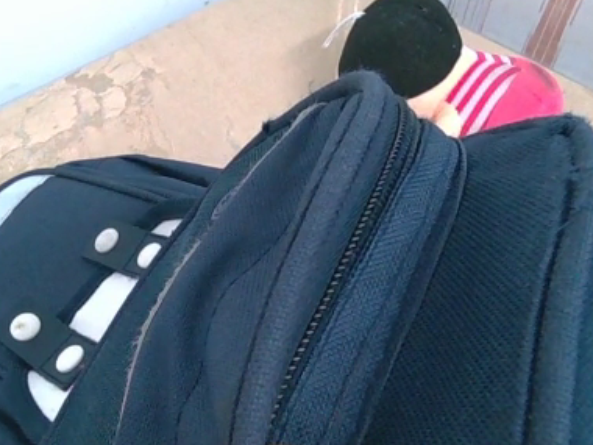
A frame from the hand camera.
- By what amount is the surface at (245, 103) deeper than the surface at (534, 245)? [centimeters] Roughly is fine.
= 45
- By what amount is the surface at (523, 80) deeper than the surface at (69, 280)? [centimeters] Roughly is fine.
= 16
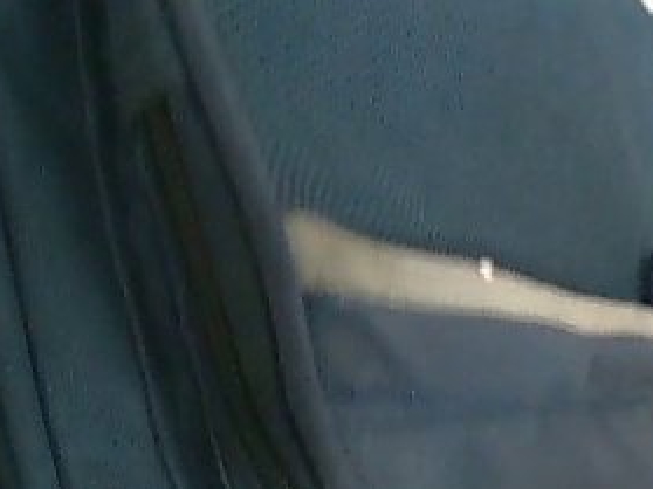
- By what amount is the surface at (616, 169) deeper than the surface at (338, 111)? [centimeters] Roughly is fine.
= 9
